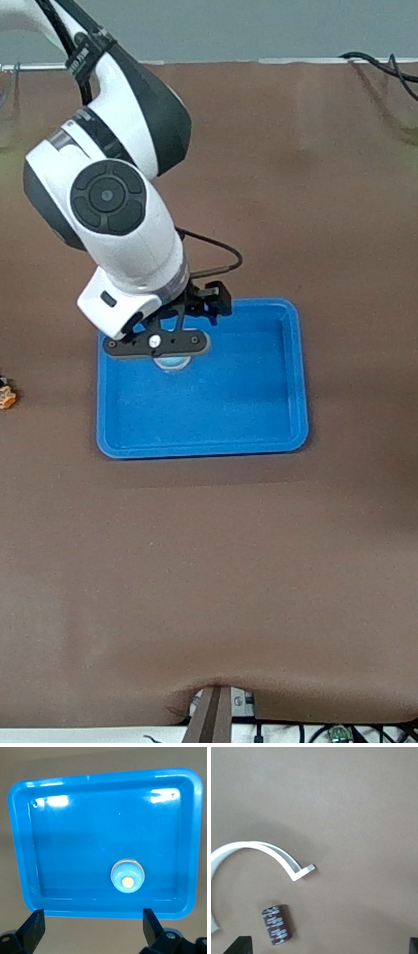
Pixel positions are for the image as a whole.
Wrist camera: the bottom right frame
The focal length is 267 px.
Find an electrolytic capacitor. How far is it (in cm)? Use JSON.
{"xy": [276, 924], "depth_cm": 34.6}
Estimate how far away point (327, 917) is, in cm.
36.1
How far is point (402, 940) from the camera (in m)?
0.346
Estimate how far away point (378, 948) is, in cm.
35.2
